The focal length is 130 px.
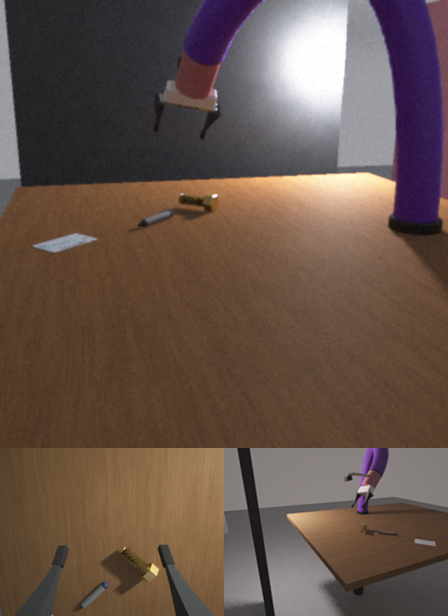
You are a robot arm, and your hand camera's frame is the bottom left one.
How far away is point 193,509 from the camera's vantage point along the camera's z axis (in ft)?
0.782

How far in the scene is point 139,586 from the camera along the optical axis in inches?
10.93

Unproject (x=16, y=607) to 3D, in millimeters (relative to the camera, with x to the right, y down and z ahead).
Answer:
(-253, 199, 346)

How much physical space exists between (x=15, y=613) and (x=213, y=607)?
0.474m

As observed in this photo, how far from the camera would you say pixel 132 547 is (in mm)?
268

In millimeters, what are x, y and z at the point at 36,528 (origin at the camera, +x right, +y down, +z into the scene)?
(-169, -8, 299)

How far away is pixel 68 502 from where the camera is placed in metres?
0.277

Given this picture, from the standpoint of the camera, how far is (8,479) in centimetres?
29.4

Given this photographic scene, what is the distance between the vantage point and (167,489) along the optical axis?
24.1 centimetres

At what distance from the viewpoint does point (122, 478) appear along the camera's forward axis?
252 millimetres

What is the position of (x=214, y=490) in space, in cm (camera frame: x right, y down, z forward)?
(17.2, -6.9, 22.9)

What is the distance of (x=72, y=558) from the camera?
0.295m

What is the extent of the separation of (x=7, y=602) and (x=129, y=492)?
1.374 feet

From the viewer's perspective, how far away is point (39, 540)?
0.994 ft

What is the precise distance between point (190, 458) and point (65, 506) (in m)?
0.244
